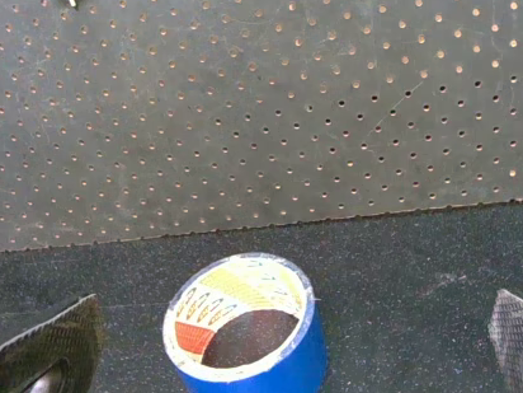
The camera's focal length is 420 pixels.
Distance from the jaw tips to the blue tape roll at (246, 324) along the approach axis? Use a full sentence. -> Moving straight along its axis, the tool tip reaches the level of the blue tape roll at (246, 324) after 12.9 cm.
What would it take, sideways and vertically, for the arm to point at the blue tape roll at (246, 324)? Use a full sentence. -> To line the gripper up with the blue tape roll at (246, 324), it should move 3.8 cm left and 15.7 cm down.
